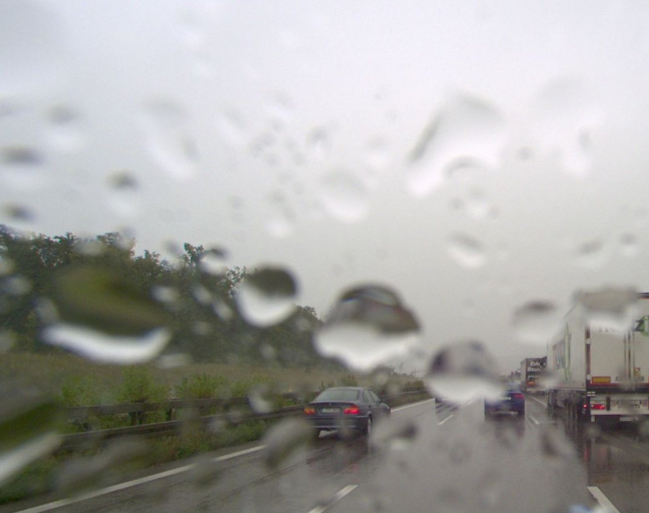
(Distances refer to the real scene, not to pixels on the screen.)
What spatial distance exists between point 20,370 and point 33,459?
1808 inches

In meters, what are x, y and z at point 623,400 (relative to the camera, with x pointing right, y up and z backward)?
(8.54, -3.92, -14.86)

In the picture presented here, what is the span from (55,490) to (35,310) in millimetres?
90377

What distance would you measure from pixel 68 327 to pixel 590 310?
283 ft

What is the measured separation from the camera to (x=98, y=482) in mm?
10440

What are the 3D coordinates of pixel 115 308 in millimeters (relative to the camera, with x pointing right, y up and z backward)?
(-25559, -7411, -86148)

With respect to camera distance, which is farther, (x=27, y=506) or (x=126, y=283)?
(x=126, y=283)

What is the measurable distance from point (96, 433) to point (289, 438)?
5759 mm

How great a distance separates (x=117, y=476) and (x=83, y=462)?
0.57 meters

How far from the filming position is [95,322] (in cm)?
8840

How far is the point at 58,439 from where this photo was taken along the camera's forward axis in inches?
410

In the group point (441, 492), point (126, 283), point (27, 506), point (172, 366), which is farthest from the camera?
point (126, 283)

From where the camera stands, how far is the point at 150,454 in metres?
12.2

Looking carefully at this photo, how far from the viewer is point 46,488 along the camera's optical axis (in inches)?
374

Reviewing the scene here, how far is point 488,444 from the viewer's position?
22.2 m

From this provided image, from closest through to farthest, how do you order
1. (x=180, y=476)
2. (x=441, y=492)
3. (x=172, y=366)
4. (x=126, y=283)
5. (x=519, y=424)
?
(x=441, y=492)
(x=180, y=476)
(x=519, y=424)
(x=172, y=366)
(x=126, y=283)

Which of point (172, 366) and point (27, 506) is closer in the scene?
point (27, 506)

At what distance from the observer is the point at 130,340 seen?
284 feet

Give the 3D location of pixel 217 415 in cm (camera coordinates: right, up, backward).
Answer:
(-253, -397, -1534)

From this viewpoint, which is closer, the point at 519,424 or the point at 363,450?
the point at 363,450

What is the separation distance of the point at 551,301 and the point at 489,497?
10.4 metres

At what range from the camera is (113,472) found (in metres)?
11.1

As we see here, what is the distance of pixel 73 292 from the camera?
90.3m
